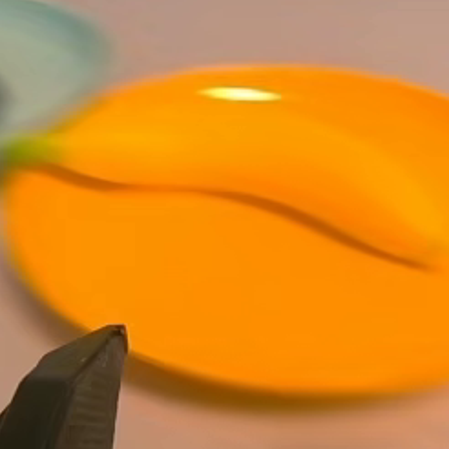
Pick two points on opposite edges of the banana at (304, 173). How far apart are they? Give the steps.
Real span ≈ 14.5 cm
Edge pixels: (81, 117), (439, 208)
Apparent span = √((439 - 81)² + (208 - 117)²) = 369 px
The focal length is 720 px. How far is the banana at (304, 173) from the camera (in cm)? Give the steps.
Depth = focal length · real span / apparent span = 720 · 14.5 / 369 = 28.3 cm
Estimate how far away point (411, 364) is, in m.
0.208
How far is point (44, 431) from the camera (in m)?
0.092
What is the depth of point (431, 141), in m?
0.287
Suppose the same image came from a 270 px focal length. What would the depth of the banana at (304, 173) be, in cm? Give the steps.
Depth = focal length · real span / apparent span = 270 · 14.5 / 369 = 10.6 cm
